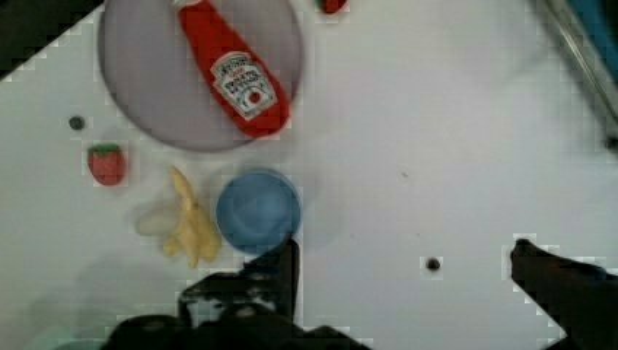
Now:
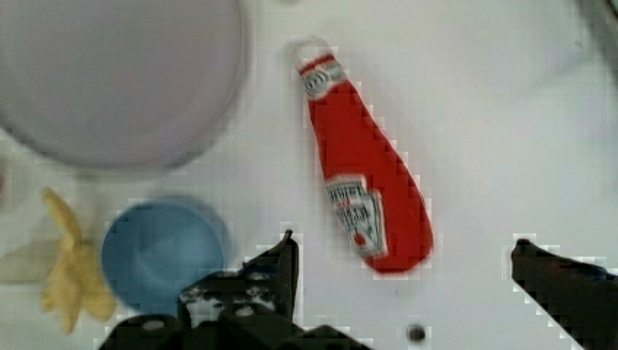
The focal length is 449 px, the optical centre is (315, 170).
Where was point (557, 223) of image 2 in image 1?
[441, 223]
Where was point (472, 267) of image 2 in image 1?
[382, 256]
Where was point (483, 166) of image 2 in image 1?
[386, 185]
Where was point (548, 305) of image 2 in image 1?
on the gripper
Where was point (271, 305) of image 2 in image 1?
on the gripper
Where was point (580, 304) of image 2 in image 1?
on the gripper
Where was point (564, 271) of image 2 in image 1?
on the gripper
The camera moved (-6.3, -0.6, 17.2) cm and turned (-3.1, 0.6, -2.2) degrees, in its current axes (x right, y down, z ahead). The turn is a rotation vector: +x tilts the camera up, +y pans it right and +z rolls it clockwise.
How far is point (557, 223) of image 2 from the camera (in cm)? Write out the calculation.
Same point in image 1: (441, 223)
Lens distortion: small
Corrected for the turn = (441, 223) rotated by (3.1, -0.6, 2.2) degrees = (434, 203)
Shift in x = 434 - 557 = -123 px
Pixels from centre = 434 - 315 = 119 px
Depth = (focal length · move right - pixels from centre · move ahead) / shift = (449 · (-6.3) - 119 · 17.2) / (-123) = (-2828.7 - 2046.8) / (-123) = -4875.5 / (-123) = 39.6 cm
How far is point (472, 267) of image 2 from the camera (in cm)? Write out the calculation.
Same point in image 1: (382, 256)
Lens distortion: small
Corrected for the turn = (382, 256) rotated by (3.1, -0.6, 2.2) degrees = (374, 233)
Shift in x = 374 - 472 = -98 px
Pixels from centre = 374 - 315 = 59 px
Depth = (focal length · move right - pixels from centre · move ahead) / shift = (449 · (-6.3) - 59 · 17.2) / (-98) = (-2828.7 - 1014.8) / (-98) = -3843.5 / (-98) = 39.2 cm
